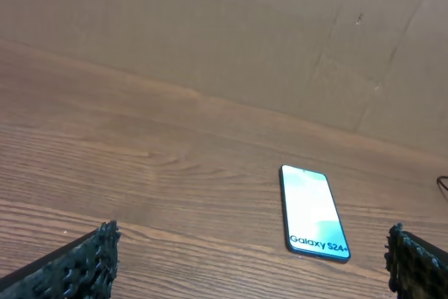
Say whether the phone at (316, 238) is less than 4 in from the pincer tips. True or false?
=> False.
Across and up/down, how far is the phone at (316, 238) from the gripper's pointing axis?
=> 2.8 in to the right, 6.9 in down.
